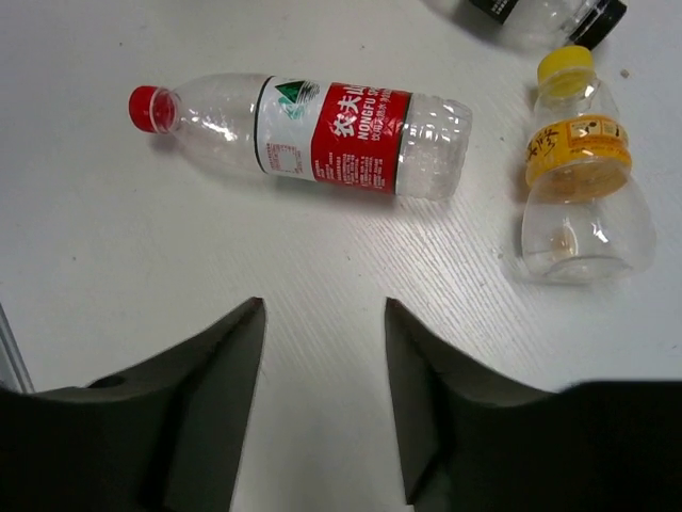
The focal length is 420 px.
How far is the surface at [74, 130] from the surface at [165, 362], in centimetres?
33.6 centimetres
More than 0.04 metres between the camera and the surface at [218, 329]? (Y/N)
Y
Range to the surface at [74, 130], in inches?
13.4 inches
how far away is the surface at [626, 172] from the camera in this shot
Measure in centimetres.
23.4 centimetres
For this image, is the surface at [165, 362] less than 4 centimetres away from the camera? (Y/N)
N
